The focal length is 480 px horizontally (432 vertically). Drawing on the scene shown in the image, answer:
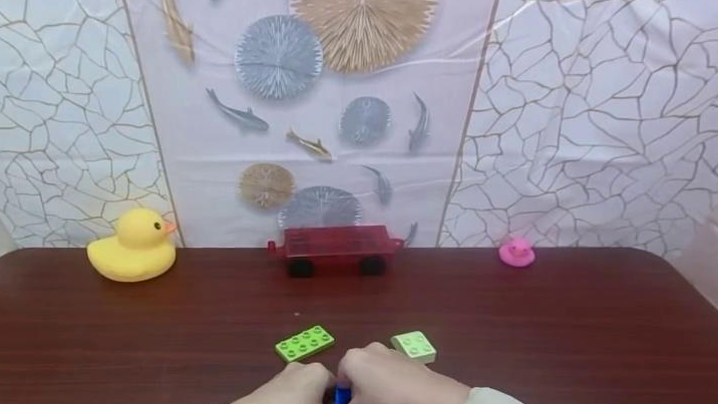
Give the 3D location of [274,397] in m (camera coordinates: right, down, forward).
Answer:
(-0.068, 0.179, 0.379)

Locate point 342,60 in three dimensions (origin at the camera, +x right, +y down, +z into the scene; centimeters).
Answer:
(-2.1, -17.5, 57.6)

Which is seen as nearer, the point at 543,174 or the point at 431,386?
the point at 431,386

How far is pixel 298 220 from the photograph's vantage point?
2.328ft

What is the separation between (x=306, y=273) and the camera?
68.5cm

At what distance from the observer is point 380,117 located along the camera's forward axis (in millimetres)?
623

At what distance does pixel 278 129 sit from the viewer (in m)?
0.62

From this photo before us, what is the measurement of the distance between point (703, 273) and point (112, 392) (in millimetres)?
757

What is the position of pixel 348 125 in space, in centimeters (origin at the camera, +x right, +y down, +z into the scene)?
(-1.5, -10.4, 62.5)

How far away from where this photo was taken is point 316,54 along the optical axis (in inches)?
22.41

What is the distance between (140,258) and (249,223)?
0.17 metres

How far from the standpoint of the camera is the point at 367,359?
1.304ft

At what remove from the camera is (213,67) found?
0.57 metres

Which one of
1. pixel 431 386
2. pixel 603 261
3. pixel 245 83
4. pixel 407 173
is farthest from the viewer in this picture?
pixel 603 261

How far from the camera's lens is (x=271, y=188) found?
0.68m

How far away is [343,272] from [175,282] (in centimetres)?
24.5

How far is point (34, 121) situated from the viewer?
1.926 ft

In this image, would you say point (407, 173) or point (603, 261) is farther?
point (603, 261)

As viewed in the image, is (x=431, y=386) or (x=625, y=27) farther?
(x=625, y=27)

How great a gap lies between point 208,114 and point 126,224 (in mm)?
204

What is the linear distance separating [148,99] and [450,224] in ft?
1.50

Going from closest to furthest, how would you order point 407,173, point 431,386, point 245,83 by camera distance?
point 431,386 < point 245,83 < point 407,173

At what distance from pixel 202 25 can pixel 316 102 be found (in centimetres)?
15.6
